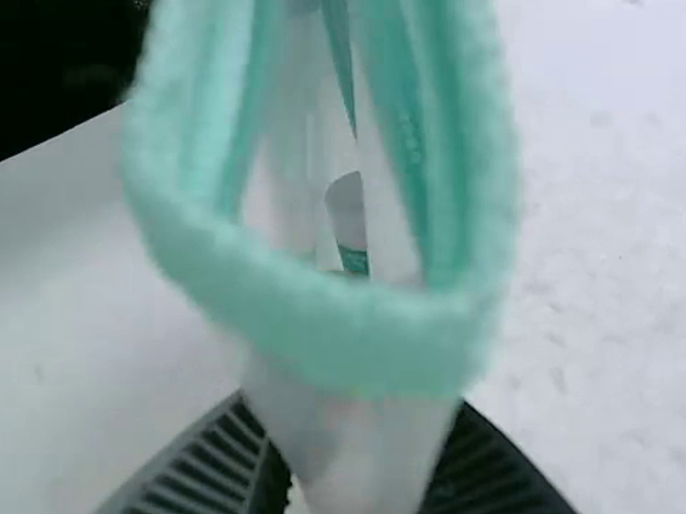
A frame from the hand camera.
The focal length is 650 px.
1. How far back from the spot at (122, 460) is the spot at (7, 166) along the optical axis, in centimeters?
17 centimetres
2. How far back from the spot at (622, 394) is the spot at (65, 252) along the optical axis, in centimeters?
14 centimetres
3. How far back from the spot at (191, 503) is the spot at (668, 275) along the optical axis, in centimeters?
19 centimetres
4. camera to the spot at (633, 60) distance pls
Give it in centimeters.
38 centimetres
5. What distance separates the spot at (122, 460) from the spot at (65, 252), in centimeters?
15 centimetres
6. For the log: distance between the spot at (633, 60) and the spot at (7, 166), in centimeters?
42 centimetres
